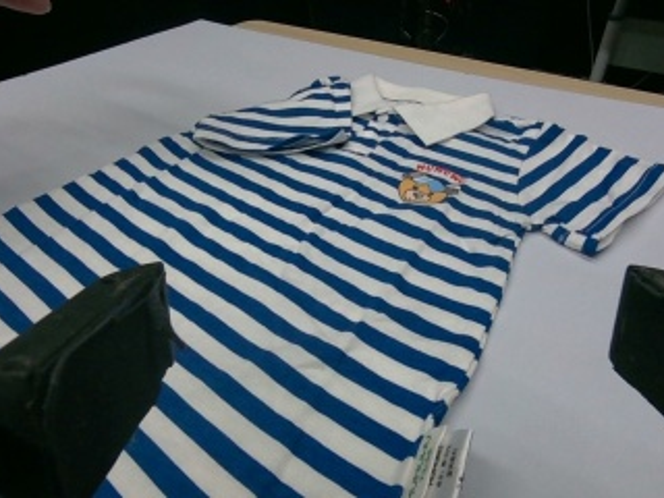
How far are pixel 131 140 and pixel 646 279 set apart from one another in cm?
37.1

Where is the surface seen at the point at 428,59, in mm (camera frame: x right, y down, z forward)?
(116, -227, 533)

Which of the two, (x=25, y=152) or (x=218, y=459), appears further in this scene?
(x=25, y=152)

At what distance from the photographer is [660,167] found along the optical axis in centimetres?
28.4

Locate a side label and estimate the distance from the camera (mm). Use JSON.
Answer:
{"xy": [438, 463], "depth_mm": 142}

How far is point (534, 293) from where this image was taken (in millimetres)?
220

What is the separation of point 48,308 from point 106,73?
342 mm

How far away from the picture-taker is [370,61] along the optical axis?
48.0 centimetres

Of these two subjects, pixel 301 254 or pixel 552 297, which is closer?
pixel 552 297

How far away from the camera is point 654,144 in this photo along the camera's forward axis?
317mm

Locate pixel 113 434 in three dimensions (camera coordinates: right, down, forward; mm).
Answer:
(-33, 28, 69)

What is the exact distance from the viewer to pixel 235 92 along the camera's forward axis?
0.430 meters

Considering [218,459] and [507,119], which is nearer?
[218,459]

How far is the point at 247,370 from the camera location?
0.644 feet

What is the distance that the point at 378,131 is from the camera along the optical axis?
345 millimetres

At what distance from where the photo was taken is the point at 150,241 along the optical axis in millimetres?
267

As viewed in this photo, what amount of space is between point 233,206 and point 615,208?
0.757 ft

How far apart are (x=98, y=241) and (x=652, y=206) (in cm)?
33.3
